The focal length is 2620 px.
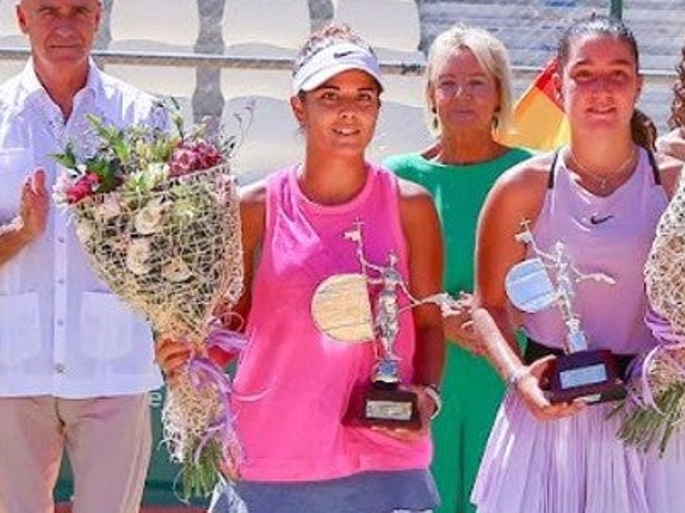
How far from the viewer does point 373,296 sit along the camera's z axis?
5.47 meters

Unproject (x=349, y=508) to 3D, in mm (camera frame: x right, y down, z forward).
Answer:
(14, 525, 5475)

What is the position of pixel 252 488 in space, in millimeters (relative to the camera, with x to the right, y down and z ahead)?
(-188, 487, 5541)

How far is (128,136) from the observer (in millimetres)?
5423

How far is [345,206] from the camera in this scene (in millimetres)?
5541

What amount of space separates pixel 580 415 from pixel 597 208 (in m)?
0.44

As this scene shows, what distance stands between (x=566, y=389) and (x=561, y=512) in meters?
0.29

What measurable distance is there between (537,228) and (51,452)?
144 centimetres

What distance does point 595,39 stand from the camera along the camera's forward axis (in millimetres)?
5414

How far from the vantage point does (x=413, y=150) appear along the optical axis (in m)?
11.6

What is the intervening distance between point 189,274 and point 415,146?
6.37 m

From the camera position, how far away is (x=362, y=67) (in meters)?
5.39

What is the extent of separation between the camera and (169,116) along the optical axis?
582cm

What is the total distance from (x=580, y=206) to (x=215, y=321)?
80cm

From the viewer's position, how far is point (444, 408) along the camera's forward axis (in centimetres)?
650

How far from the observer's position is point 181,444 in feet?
18.0

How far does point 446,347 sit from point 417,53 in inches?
271

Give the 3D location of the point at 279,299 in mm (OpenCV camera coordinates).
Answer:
(-130, 90, 5510)
